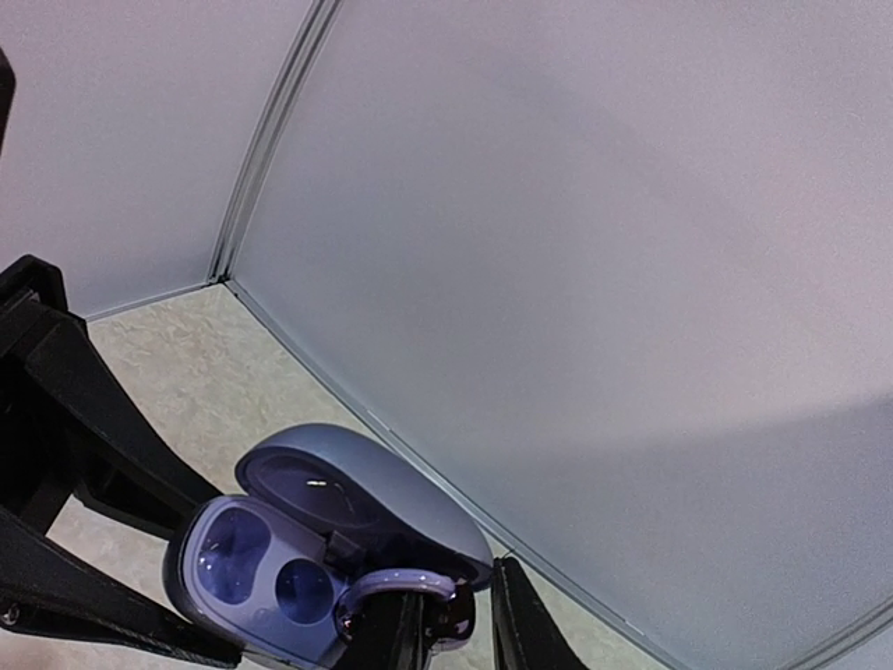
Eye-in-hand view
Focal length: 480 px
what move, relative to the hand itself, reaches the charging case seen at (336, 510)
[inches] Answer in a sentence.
It needs 0.9in left, 0.8in up and 0.0in forward.
